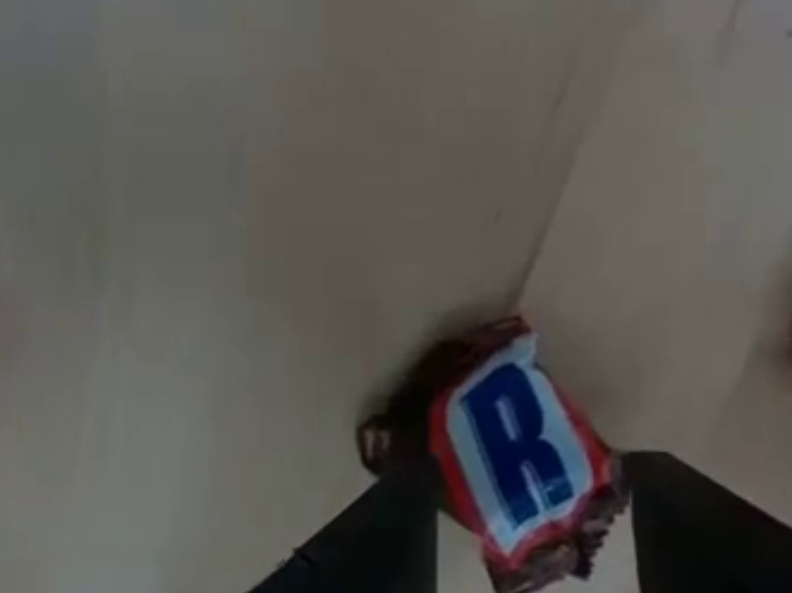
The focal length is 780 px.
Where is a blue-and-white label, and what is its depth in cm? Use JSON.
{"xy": [520, 453], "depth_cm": 12.1}
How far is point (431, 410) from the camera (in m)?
0.128
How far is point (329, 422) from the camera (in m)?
0.133
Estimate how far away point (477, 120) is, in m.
0.112
